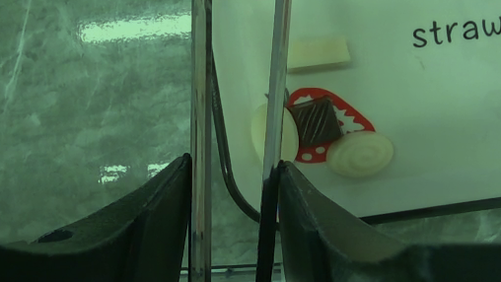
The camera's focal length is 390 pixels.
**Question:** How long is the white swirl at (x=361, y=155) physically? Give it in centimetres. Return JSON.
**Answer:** {"estimate_cm": 3.9}

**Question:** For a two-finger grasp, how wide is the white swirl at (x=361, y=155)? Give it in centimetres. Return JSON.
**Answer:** {"estimate_cm": 2.8}

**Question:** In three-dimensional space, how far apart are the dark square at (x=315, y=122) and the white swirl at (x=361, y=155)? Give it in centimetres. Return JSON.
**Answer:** {"estimate_cm": 3.6}

